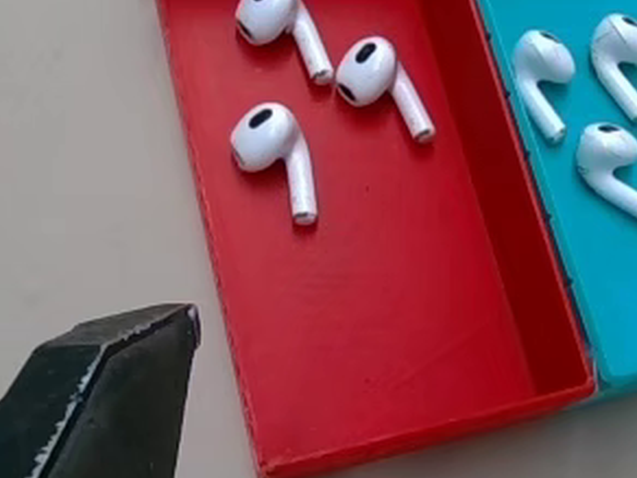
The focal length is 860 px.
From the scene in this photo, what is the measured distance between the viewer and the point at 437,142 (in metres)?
0.229

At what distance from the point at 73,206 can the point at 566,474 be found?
13.6 centimetres

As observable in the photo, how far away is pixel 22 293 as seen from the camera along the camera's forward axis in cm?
20.6

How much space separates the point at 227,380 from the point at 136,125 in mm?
70

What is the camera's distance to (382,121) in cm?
22.9

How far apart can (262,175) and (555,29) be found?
0.317 feet

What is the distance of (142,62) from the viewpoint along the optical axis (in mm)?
233

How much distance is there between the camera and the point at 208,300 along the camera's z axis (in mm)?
210

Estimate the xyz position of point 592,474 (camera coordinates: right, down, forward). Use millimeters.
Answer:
(67, 57, 201)

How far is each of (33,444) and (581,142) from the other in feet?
0.626

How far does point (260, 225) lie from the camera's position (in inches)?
8.49

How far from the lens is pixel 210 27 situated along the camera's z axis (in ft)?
0.769

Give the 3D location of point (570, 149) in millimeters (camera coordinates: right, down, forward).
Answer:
(70, -25, 233)

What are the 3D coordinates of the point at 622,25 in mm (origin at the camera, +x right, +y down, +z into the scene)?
(86, -60, 237)

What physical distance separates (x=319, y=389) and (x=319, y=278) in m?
0.028

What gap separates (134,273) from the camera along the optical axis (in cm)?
21.0

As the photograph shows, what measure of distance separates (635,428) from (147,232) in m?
0.130

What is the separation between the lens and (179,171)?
22.2 cm
